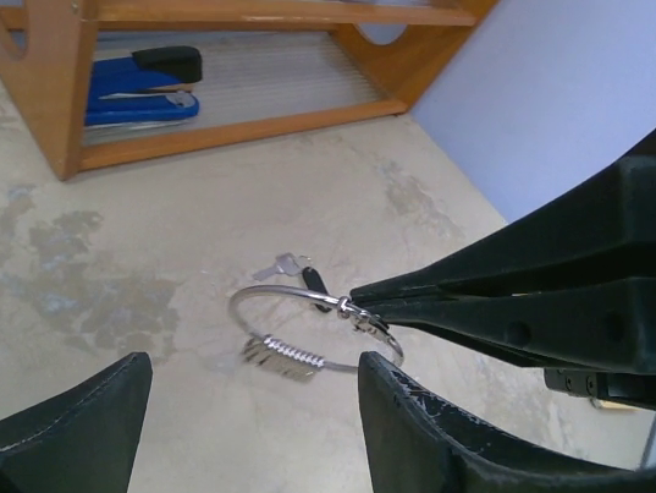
Question: Reading this photo left to right like a line of text, which comes first, the blue stapler or the silver key near (288, 263)?
Answer: the blue stapler

Question: If something were placed exactly halfway between the blue stapler and the silver key near (288, 263), would it appear to the left of the blue stapler?
Answer: no

